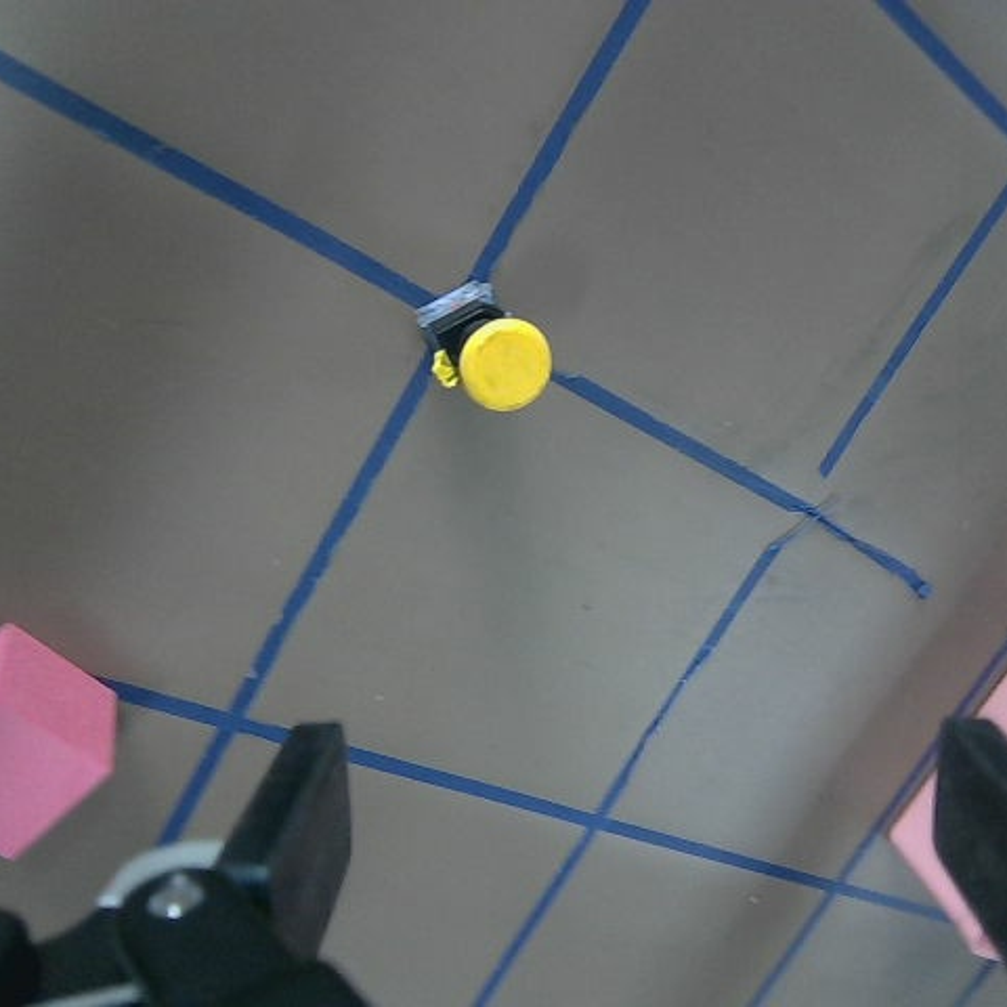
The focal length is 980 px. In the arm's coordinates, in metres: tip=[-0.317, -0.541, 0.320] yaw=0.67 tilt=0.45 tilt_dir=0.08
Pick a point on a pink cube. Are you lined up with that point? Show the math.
Pink cube: pixel (9, 743)
Spot straight below the gripper: (329, 292)
Gap right in the image ≈ -0.161 m
Gap up in the image ≈ -0.156 m
Image right, in the arm's axes = (cos(yaw), sin(yaw)) = (cos(0.67), sin(0.67)) = (0.784, 0.621)
Image up, in the arm's axes = (-sin(yaw), cos(yaw)) = (-0.621, 0.784)
Move = gap right · image right + gap up · image up = -0.161 · (0.784, 0.621) + (-0.156) · (-0.621, 0.784) = (-0.029, -0.222) m
Target = tip + move = (-0.317, -0.541) + (-0.029, -0.222) = (-0.346, -0.763) m
Length of the move = √((-0.029)² + (-0.222)²) = 0.224 m
Lined up (within 0.02 m)? 0.224 ≥ 0.02, so no
